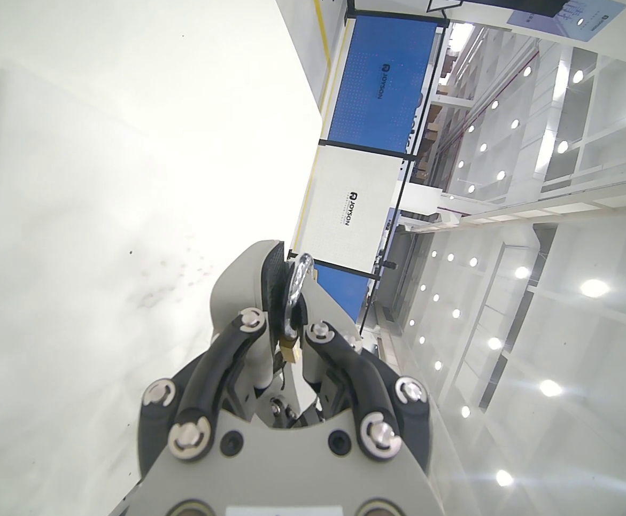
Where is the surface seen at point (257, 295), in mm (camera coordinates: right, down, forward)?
(-22, 15, 100)

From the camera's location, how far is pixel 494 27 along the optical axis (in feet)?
7.773

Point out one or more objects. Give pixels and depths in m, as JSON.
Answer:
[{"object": "silver shackle", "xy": [300, 273], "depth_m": 0.114}]

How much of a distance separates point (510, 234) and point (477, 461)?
12.147 feet

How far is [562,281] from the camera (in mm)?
3432

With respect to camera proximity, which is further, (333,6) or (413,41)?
(413,41)

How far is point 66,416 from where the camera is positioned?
0.529 feet

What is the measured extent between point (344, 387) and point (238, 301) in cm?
5.0

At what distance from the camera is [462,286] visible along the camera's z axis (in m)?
5.266

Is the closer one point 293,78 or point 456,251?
point 293,78

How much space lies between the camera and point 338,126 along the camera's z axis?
2755mm

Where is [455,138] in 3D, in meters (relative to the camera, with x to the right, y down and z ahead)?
(3.166, -2.650, 5.849)

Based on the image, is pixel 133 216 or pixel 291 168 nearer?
pixel 133 216

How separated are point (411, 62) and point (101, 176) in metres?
3.225

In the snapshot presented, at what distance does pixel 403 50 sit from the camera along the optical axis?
2531mm

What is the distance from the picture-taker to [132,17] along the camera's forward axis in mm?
132

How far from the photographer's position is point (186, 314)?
28.0 centimetres

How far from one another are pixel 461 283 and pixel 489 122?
3072mm
